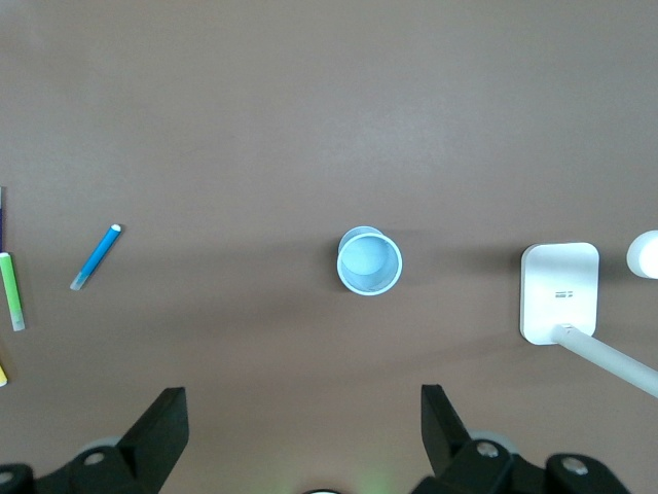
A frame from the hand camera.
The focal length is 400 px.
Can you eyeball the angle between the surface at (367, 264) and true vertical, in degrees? 89°
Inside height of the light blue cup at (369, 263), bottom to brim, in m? 0.091 meters
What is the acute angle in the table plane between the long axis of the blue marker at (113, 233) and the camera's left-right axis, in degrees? 50°
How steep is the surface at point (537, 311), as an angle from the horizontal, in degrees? 4°
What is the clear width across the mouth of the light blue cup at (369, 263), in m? 0.082 meters
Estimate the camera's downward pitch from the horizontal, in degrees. 82°
